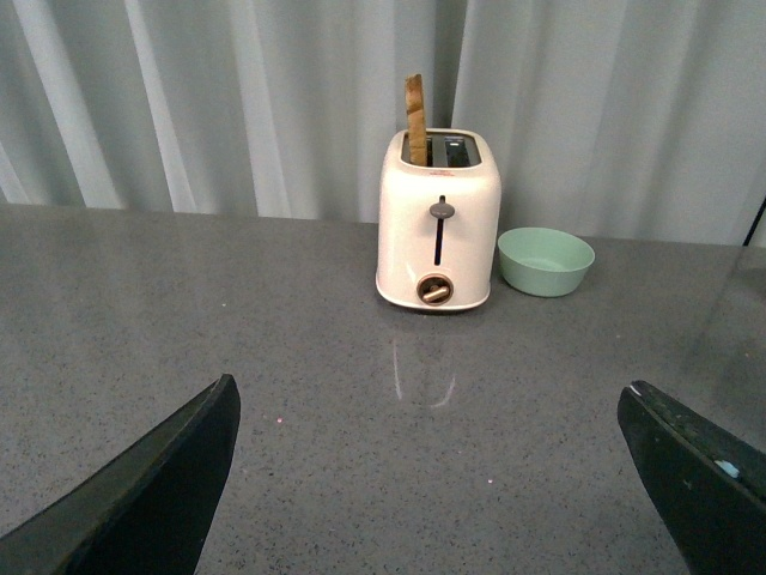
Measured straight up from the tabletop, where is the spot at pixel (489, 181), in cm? Roughly 16.1 cm.
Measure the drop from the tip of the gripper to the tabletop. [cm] Roughly 24.2 cm.
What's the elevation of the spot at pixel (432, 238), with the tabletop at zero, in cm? Roughly 10.6 cm.
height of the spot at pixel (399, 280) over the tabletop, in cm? Roughly 5.1 cm.
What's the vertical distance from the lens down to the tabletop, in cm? Roughly 31.3 cm.
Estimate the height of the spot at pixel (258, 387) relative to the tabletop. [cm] Roughly 0.0 cm.
